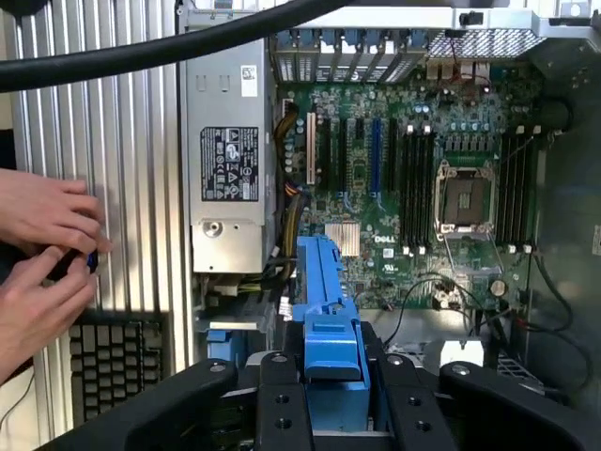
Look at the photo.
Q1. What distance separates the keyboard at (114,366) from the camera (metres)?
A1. 0.487 metres

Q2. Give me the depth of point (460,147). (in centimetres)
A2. 46.1 centimetres

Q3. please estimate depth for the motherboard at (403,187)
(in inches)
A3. 18.4 inches

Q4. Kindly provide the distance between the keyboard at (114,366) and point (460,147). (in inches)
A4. 20.9 inches

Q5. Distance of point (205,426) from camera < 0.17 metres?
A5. yes

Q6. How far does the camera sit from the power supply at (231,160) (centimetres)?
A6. 32.1 centimetres

